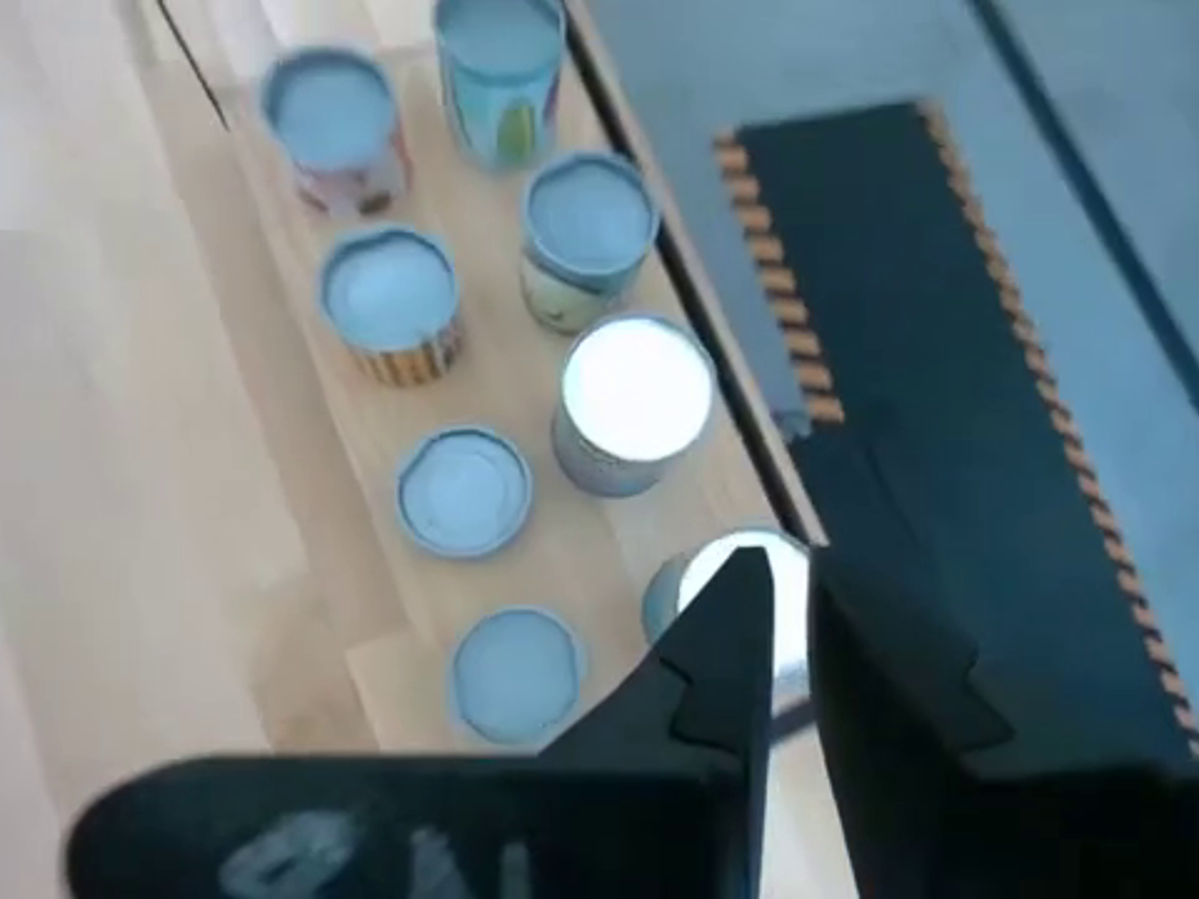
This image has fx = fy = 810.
1. Looking from the bottom of the picture upward, is the teal can near (503, 36) seen earlier than the silver lid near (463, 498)?
No.
2. Treating the image as a 2D array with row 0 at the bottom, is the shiny silver can near (635, 403) in a lower-numbered row than the teal can near (503, 36)?
Yes.
